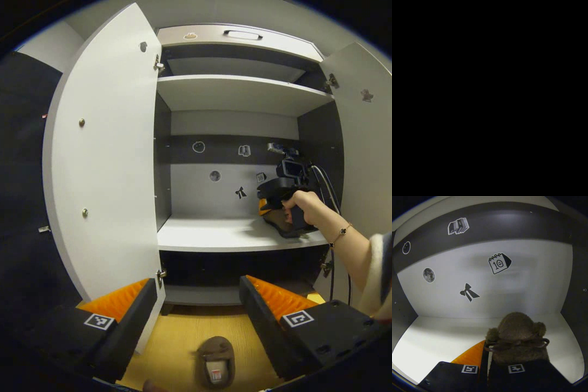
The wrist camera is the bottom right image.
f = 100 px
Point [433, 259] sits 17 centimetres from the camera.
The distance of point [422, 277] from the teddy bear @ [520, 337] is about 26 centimetres.
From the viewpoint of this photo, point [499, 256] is 16 centimetres away.
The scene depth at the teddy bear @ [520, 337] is 9 centimetres.
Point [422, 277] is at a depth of 19 centimetres.
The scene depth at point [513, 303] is 21 centimetres.
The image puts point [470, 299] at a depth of 22 centimetres.
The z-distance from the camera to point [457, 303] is 23 centimetres.
